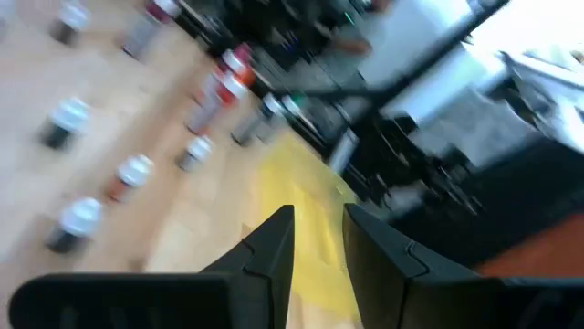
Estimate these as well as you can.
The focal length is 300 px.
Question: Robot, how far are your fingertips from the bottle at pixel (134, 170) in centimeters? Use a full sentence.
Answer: Measured from the fingertips, the bottle at pixel (134, 170) is 18.7cm away.

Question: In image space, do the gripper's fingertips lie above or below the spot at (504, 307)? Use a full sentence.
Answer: The gripper's fingertips appear above the spot at (504, 307) in the photo.

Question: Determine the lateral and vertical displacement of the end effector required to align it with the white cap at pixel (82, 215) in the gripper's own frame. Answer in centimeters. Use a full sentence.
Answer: In the gripper frame, pointing the fingers straight at the white cap at pixel (82, 215) calls for a shift of 14.0cm left and 3.3cm down.

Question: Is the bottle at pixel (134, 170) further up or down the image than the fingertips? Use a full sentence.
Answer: In the image, the bottle at pixel (134, 170) appears further up.

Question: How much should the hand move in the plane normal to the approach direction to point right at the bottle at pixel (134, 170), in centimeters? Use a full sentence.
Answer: To line the gripper up with the bottle at pixel (134, 170) in its own frame, it should move 13.9cm left and 2.7cm down.

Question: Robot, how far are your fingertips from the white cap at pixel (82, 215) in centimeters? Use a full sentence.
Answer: Measured from the fingertips, the white cap at pixel (82, 215) is 15.6cm away.

